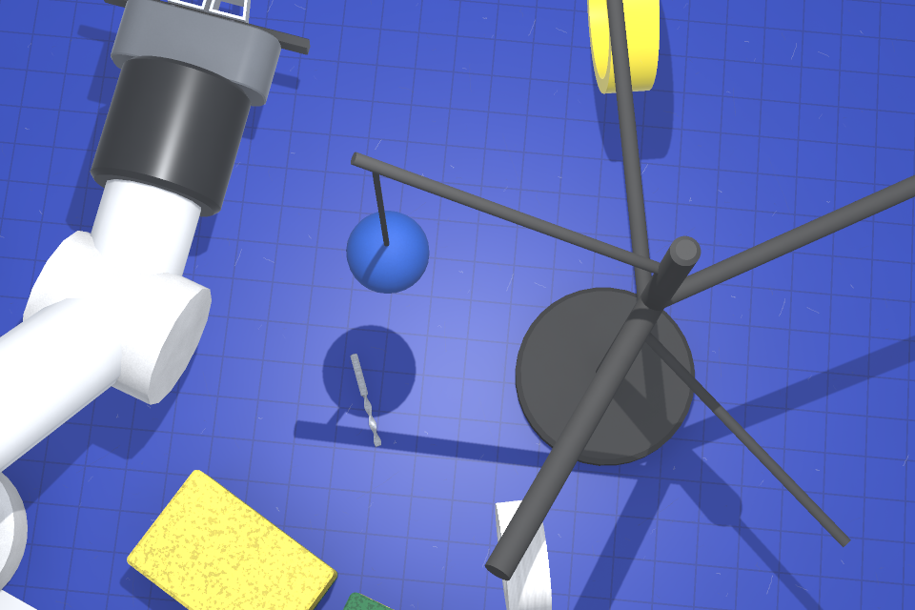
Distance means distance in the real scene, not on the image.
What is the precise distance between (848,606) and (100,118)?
1.785 feet

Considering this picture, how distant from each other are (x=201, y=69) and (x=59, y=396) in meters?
0.19

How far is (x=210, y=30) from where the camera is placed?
0.80 m

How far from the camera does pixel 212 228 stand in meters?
0.90

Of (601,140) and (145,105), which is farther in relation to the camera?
(601,140)

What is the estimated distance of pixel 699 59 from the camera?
92.3 centimetres

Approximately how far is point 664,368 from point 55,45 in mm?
433

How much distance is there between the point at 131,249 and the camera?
0.77m

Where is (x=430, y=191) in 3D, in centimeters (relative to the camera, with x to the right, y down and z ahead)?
(-1.1, -4.5, 56.8)

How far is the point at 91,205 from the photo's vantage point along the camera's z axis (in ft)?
2.95

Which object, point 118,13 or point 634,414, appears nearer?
point 634,414

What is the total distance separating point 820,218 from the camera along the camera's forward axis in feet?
2.19

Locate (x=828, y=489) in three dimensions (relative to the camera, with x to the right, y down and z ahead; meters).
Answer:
(0.221, 0.110, 0.866)

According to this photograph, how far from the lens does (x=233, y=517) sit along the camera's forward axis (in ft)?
2.70

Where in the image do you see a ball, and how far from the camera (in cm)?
(390, 259), 67.6 cm

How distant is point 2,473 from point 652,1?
1.525 ft

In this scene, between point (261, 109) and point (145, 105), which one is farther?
point (261, 109)

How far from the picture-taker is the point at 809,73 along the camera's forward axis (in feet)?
3.02
